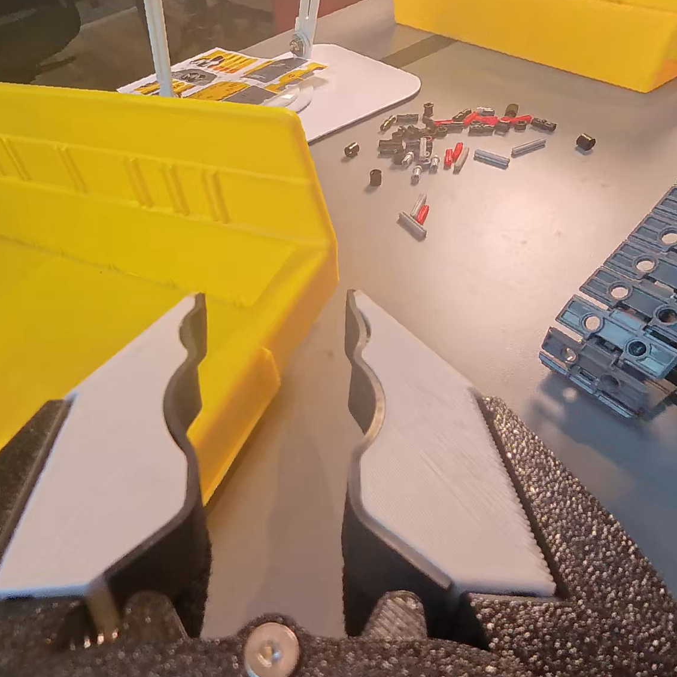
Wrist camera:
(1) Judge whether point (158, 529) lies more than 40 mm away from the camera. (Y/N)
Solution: Y.
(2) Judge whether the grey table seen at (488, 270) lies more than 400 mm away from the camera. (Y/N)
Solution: N.
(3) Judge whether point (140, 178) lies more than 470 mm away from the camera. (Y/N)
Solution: N.
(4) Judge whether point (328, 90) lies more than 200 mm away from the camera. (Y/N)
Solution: Y.
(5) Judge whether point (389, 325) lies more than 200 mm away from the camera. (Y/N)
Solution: N.
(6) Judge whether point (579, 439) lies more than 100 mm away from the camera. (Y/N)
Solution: Y.
